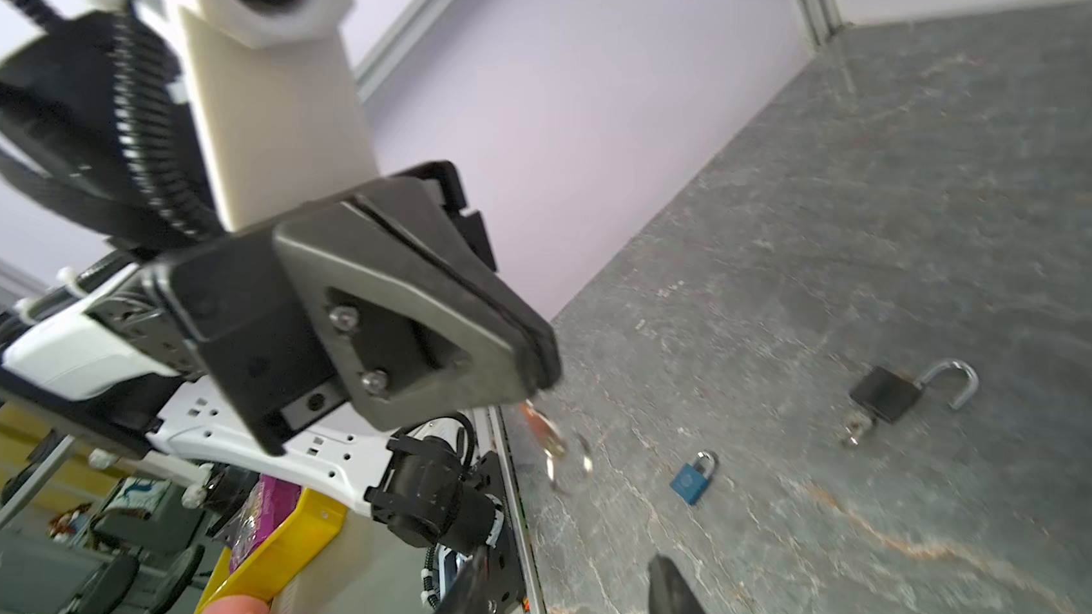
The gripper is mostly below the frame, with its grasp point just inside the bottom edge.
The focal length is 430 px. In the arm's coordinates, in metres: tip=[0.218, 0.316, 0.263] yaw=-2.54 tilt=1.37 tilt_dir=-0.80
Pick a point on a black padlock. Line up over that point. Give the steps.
Black padlock: pixel (884, 395)
Where the gripper would land: below the picture
Gap right in the picture ~ 0.092 m
Gap up in the picture ~ 0.165 m
Picture right, in the arm's axes = (cos(yaw), sin(yaw)) = (cos(-2.54), sin(-2.54)) = (-0.824, -0.566)
Picture up, in the arm's axes = (-sin(yaw), cos(yaw)) = (0.566, -0.824)
Move = gap right * picture right + gap up * picture up = 0.092 * (-0.824, -0.566) + 0.165 * (0.566, -0.824) = (0.018, -0.188) m
New position = tip + move = (0.218, 0.316) + (0.018, -0.188) = (0.236, 0.128) m
Length of the move = sqrt(0.018**2 + (-0.188)**2) = 0.189 m
Lined up before moving (within 0.02 m)? 0.189 >= 0.02, so no
